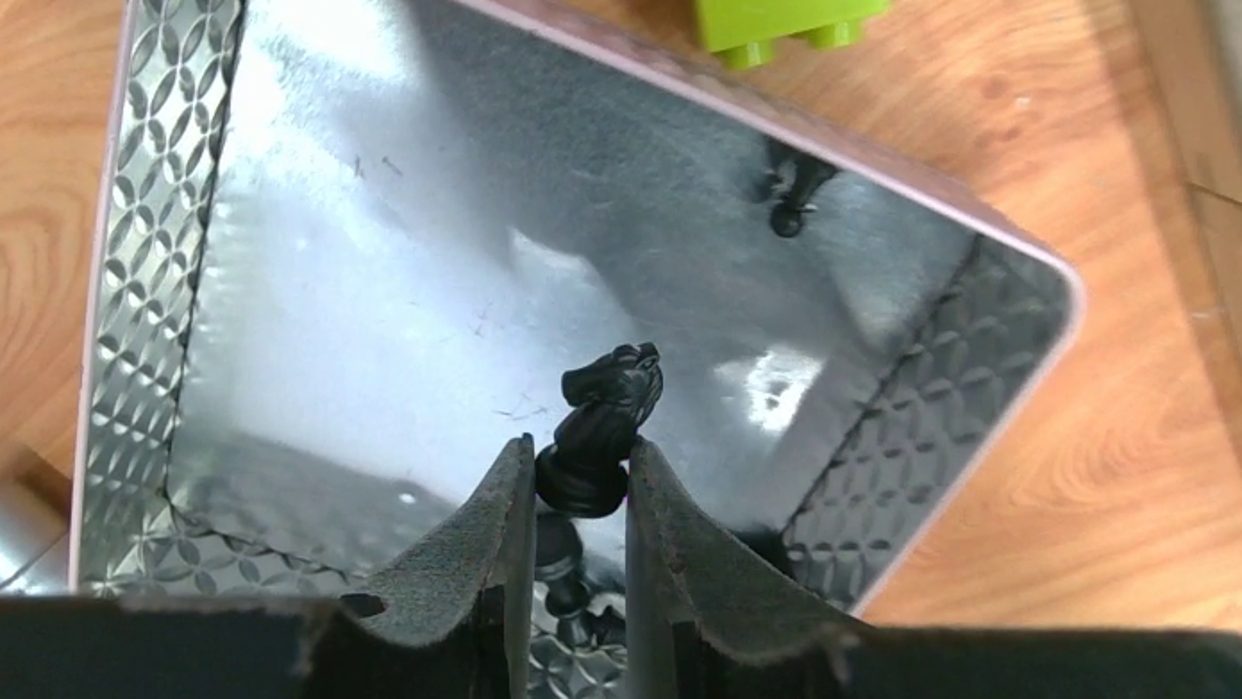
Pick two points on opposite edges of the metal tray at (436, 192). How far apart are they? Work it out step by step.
True size ≈ 17.8 cm
Opposite edges: (94, 257), (1077, 279)
Apparent size = √((1077 − 94)² + (279 − 257)²) = 983 px
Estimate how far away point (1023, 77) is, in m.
0.166
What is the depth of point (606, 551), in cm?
23.2
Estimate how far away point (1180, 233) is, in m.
0.182
